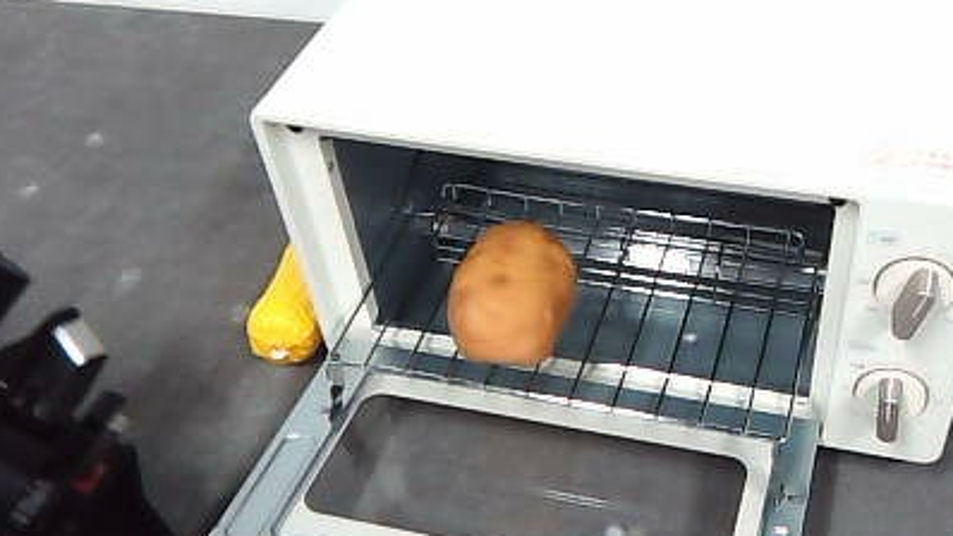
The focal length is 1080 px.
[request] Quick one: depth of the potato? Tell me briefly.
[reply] About 0.533m from the camera.
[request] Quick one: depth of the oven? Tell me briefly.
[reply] About 0.568m from the camera.
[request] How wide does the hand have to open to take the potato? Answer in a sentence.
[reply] It's about 0.063m across.
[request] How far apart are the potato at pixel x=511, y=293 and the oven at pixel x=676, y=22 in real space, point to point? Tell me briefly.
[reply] roughly 0.170m
